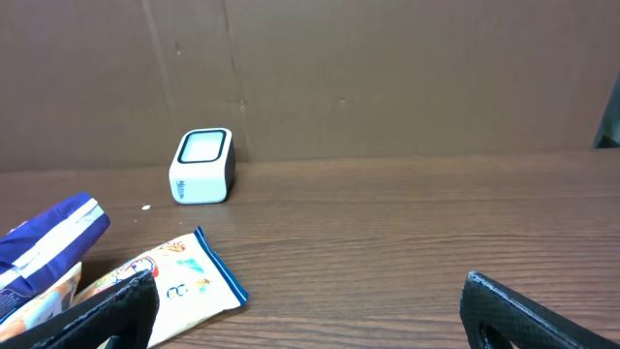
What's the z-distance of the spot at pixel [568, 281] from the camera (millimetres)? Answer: 317
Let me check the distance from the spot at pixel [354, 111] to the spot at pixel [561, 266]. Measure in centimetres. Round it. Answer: 39
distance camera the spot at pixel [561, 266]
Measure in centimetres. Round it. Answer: 34
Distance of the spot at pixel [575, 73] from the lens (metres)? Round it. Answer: 0.55
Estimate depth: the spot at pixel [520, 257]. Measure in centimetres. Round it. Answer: 35
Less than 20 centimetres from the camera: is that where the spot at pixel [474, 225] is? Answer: no
